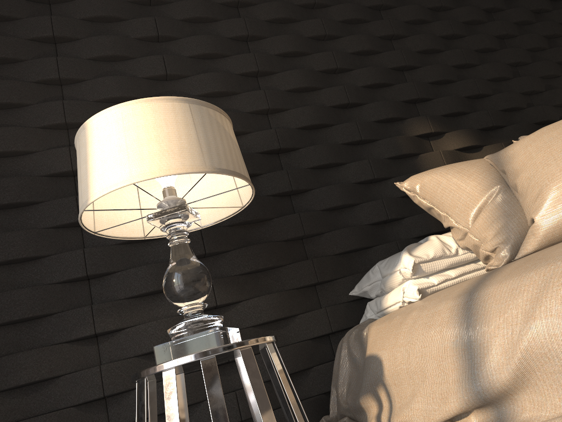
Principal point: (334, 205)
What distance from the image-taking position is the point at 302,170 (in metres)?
2.08

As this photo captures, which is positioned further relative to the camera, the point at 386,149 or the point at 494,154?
the point at 386,149

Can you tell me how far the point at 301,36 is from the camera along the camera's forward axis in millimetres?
2356

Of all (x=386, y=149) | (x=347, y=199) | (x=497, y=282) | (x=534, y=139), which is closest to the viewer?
(x=497, y=282)

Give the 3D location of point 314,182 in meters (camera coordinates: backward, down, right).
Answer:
(-2.09, -0.10, -0.09)

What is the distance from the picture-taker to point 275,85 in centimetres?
222

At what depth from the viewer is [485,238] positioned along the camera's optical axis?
4.81ft

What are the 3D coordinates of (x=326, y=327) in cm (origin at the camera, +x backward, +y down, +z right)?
(-185, 46, -3)

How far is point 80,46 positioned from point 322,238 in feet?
4.13

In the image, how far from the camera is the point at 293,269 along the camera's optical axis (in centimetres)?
191

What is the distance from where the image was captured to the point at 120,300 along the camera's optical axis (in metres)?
1.66

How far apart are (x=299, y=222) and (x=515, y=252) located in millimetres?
897

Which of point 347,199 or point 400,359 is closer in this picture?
point 400,359

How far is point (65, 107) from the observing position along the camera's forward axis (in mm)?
1827

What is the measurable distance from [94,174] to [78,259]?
62cm

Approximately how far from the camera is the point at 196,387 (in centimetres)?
163

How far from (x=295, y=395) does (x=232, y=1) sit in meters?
1.84

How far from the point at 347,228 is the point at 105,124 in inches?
42.7

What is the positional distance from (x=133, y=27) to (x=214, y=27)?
35 centimetres

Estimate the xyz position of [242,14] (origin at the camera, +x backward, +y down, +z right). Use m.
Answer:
(-2.33, -0.93, -0.44)

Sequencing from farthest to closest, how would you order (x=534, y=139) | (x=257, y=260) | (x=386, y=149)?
(x=386, y=149)
(x=257, y=260)
(x=534, y=139)

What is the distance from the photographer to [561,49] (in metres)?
3.02

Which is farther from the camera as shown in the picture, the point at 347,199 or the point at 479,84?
the point at 479,84
